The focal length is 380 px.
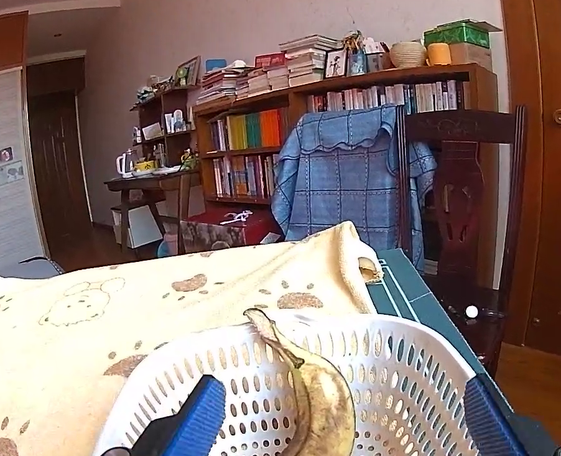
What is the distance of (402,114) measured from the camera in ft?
3.685

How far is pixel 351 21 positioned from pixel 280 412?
1769mm

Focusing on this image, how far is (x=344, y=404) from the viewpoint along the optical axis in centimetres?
18.2

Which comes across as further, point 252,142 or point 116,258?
point 116,258

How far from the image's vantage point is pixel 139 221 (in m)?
3.260

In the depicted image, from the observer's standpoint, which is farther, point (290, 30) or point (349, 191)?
point (290, 30)

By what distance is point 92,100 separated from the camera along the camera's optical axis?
4580mm

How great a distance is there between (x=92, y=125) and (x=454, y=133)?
4.942 metres

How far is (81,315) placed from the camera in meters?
0.402

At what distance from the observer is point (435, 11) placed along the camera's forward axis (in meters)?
1.286

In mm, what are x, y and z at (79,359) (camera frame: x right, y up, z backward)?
(-196, -115, -314)

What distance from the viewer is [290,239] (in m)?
1.526

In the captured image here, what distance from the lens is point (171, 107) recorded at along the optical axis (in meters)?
2.669

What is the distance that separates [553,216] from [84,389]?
1.458m

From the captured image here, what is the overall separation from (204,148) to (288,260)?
6.392ft

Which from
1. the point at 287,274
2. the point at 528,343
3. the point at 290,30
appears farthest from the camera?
the point at 290,30

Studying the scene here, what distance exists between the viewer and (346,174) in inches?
52.10

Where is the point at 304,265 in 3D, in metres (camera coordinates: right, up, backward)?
(0.027, -0.042, -0.433)

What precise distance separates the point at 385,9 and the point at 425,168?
0.842 m

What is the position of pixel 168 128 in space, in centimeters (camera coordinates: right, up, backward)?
(-82.6, 73.6, -266.5)

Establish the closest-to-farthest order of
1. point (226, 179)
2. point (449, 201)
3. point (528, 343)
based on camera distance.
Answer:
point (449, 201) < point (528, 343) < point (226, 179)

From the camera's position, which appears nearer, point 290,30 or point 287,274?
point 287,274

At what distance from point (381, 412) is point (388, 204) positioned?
1.074 metres
